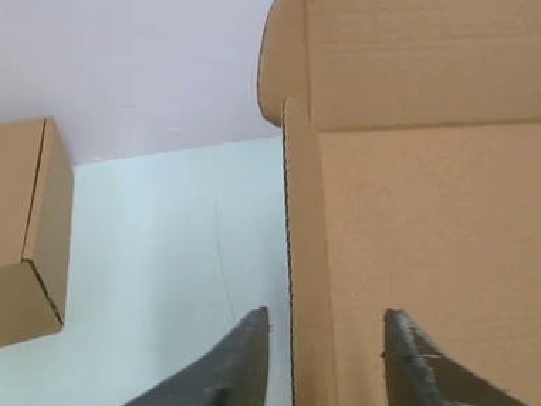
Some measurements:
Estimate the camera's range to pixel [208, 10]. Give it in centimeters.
47.7
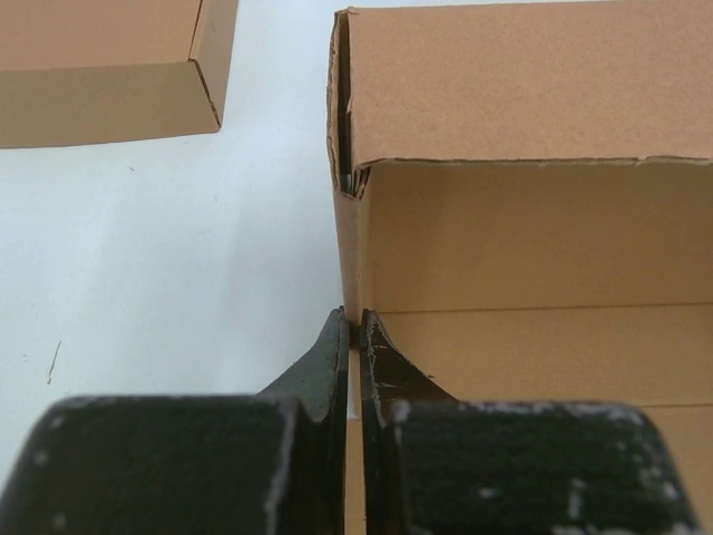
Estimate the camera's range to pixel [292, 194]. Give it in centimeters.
30.5
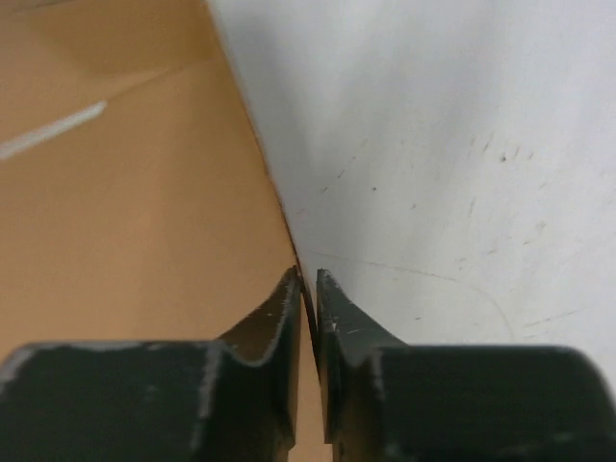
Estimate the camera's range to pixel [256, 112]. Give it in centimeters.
18.1
